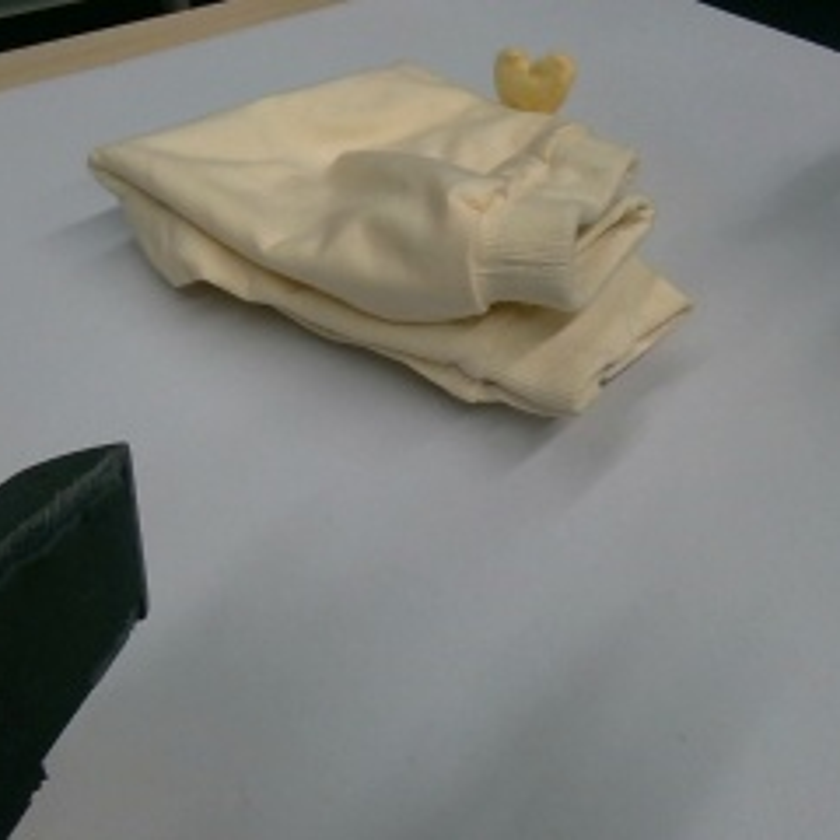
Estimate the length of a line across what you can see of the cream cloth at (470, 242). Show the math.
Real size ~ 20.4 cm
Edge pixels: (181, 130), (670, 321)
Size in pixels = sqrt((670 - 181)**2 + (321 - 130)**2) = 525 px
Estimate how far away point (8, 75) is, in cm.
44.5
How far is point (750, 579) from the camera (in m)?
0.225
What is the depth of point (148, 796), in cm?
17.1
